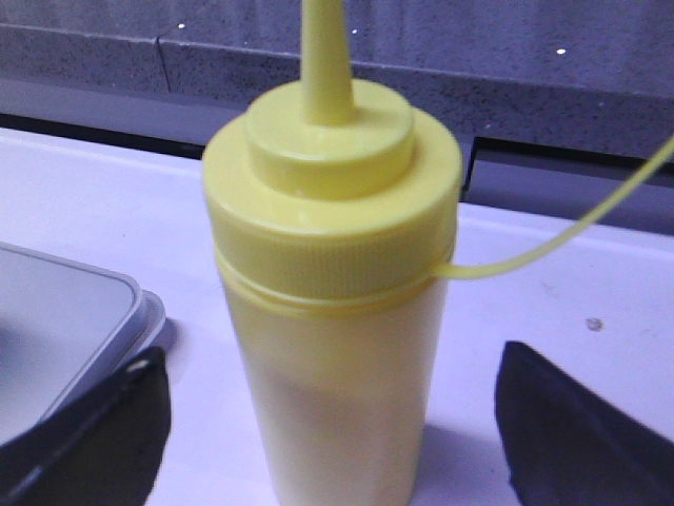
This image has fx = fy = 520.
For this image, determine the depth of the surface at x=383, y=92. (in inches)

about 4.8 inches

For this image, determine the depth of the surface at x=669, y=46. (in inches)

about 13.5 inches

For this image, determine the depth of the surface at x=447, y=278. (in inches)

about 5.2 inches

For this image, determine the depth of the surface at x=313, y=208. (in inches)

about 4.3 inches

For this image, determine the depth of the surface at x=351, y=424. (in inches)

about 6.2 inches

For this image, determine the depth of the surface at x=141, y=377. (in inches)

about 3.8 inches

